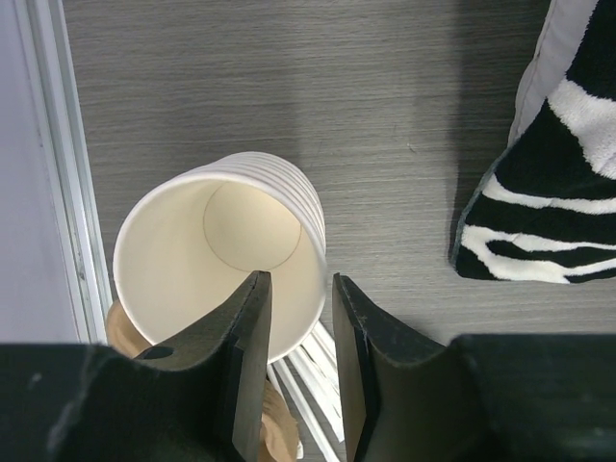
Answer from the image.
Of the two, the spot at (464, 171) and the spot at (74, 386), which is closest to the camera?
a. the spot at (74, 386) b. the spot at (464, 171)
a.
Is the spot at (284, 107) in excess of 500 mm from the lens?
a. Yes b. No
b.
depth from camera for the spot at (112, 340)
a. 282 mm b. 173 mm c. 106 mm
a.
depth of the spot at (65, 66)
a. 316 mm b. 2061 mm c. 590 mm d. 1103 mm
a.
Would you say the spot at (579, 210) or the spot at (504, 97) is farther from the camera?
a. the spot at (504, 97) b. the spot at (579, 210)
a.
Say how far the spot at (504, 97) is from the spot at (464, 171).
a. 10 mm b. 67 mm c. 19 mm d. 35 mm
b.
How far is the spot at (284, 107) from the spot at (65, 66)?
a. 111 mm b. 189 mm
b.
